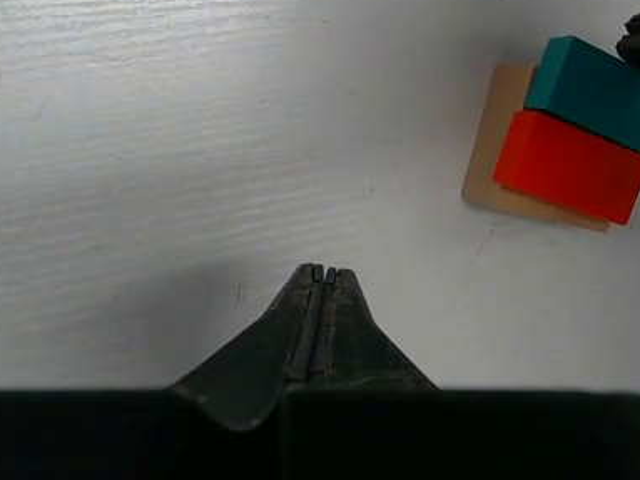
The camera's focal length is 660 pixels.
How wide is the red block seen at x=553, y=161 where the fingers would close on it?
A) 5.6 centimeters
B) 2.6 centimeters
B
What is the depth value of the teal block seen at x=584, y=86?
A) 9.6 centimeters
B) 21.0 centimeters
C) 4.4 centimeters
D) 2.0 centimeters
B
